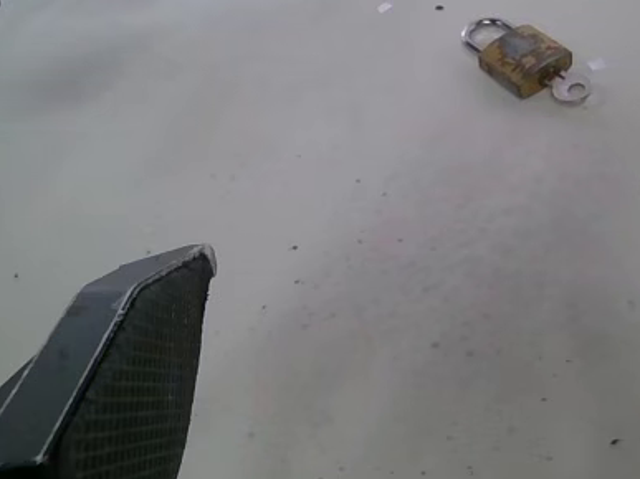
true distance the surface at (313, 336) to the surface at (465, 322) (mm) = 43
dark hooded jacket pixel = dark hooded jacket not found
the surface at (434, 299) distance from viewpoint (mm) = 183
